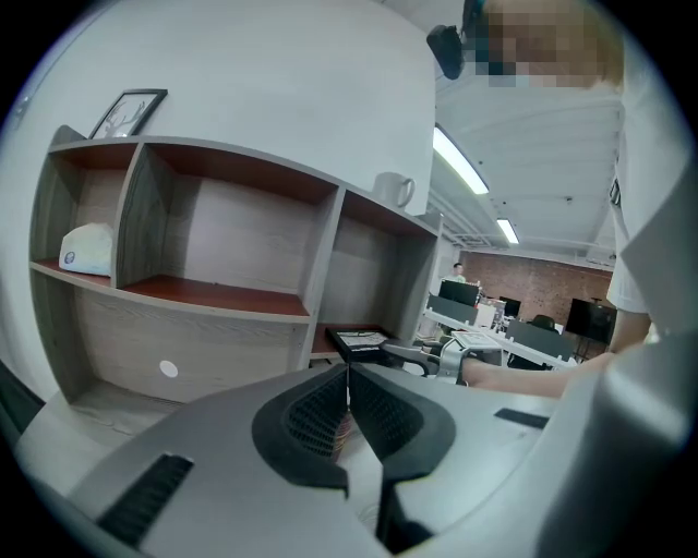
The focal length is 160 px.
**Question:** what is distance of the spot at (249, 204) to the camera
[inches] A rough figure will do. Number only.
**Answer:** 11

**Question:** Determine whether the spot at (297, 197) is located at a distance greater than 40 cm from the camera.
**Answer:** No.

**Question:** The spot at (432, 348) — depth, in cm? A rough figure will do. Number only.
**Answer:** 23

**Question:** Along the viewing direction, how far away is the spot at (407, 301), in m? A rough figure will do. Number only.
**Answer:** 0.41

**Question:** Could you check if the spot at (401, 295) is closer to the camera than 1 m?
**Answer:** Yes.

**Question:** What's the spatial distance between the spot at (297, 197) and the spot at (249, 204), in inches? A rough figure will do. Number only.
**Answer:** 4

